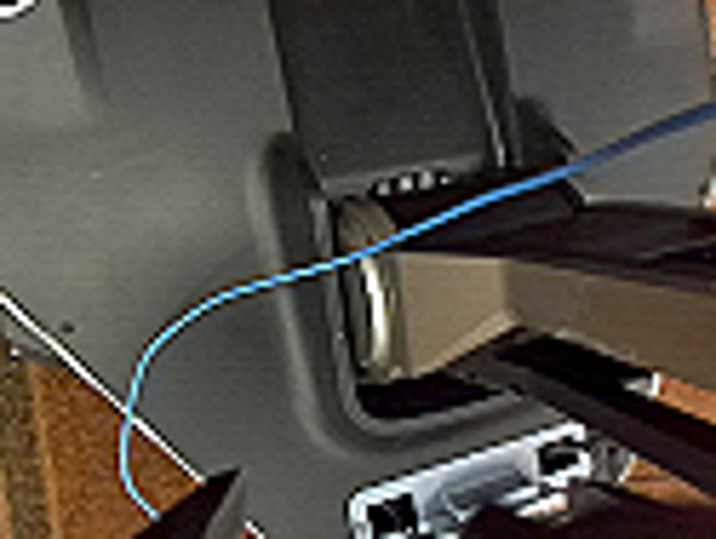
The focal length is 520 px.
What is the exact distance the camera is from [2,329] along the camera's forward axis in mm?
332

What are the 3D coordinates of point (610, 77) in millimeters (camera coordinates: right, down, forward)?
(219, -168, 471)

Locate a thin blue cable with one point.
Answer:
(266, 283)

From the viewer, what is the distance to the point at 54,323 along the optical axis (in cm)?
33.0

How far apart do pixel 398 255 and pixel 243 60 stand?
0.192 metres

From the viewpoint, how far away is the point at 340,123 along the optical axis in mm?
417

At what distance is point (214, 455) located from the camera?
35.9 cm

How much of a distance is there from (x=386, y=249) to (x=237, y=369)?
5.69 inches

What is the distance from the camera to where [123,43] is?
0.342 meters

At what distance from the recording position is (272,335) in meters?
0.366

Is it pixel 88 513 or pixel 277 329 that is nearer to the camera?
pixel 277 329

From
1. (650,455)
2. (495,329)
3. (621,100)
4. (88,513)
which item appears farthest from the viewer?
(88,513)

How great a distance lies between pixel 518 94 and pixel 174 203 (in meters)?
0.291

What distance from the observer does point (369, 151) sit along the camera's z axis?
422 mm

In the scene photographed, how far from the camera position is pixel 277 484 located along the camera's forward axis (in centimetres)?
37.4

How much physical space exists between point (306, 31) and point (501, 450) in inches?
14.70

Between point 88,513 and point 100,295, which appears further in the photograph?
point 88,513

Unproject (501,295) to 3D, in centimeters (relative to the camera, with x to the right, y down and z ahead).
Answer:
(6.2, 1.1, 23.3)
